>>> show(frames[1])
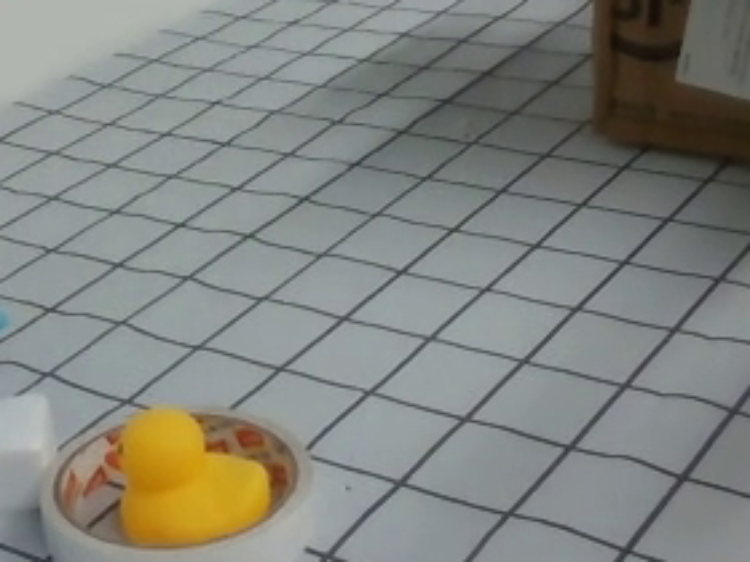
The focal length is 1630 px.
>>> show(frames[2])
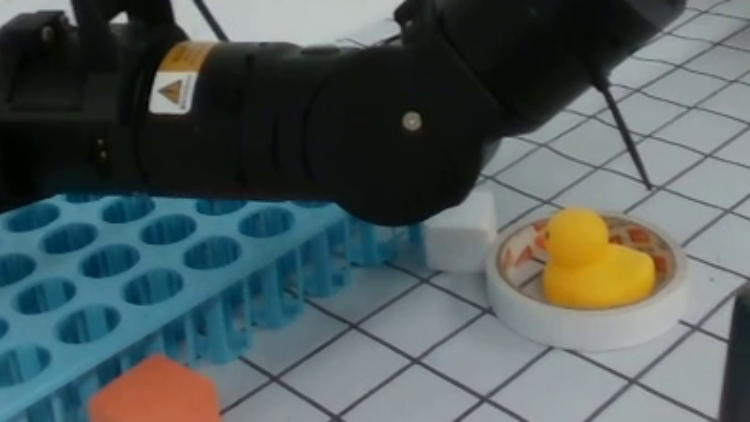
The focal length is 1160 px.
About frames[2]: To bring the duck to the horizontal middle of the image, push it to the left.
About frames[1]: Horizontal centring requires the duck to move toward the right.
